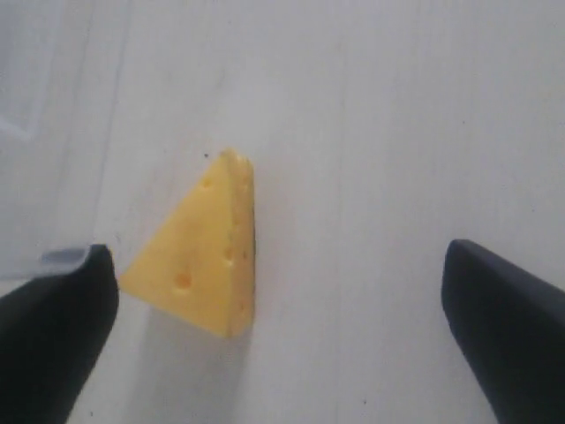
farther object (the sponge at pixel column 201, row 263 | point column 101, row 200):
point column 101, row 200
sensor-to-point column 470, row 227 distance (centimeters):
18
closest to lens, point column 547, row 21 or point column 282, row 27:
point column 547, row 21
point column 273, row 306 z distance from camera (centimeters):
19
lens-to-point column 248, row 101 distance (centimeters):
21
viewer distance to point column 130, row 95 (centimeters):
23
